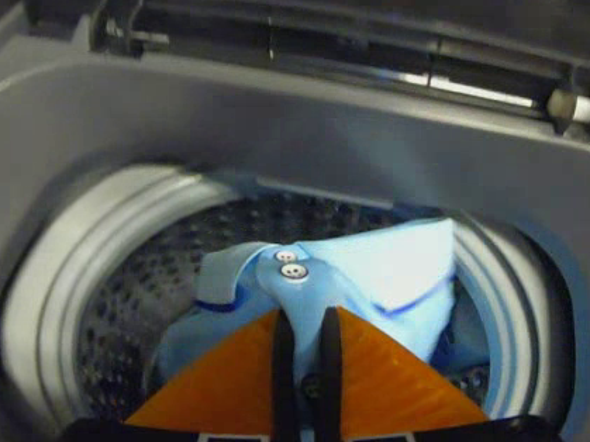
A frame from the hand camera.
- So how far away from us is the point at column 448, row 11 in this picture? In inches, please.
- 6.1 inches.
- distance camera the point at column 348, row 368
In inches, please.
- 4.5 inches.
- For the point at column 10, row 178 and the point at column 283, row 320, how much farther from the camera is the first? In inches, please.
- 1.7 inches.
- Can you tell how much farther the camera is from the point at column 558, row 296 than from the point at column 394, row 411? In inches, please.
- 4.3 inches.
